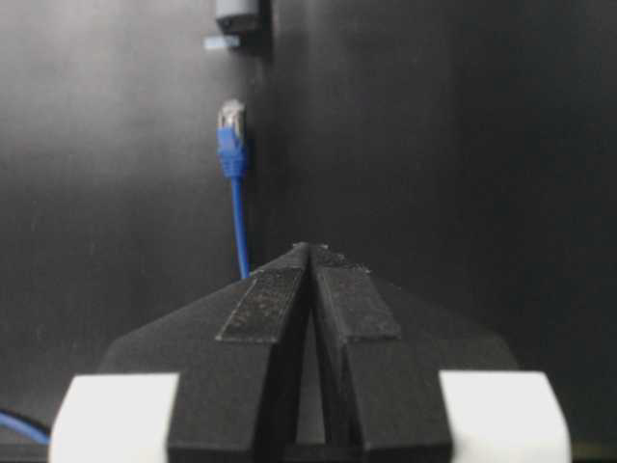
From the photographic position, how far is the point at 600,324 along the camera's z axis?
293mm

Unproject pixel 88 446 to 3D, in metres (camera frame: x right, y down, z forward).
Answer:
(-0.027, 0.025, 0.077)

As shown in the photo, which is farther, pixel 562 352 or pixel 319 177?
pixel 319 177

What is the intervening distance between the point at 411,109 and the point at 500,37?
59 millimetres

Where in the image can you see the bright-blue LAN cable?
(238, 226)

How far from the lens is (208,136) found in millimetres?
315

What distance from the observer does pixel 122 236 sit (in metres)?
0.310

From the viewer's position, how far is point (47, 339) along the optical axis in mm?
306

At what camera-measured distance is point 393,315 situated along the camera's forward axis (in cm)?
10.7

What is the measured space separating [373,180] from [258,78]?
0.257ft

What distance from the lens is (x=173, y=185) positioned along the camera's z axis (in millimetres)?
312

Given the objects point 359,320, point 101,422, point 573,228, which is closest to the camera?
point 101,422

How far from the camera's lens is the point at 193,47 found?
1.053 ft

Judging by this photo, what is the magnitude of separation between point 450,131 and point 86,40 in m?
0.192

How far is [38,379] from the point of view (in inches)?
11.99

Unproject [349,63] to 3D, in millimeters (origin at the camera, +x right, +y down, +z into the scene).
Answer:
(23, -90, 316)

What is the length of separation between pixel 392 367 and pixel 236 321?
0.026m

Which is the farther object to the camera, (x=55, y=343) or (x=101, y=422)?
(x=55, y=343)
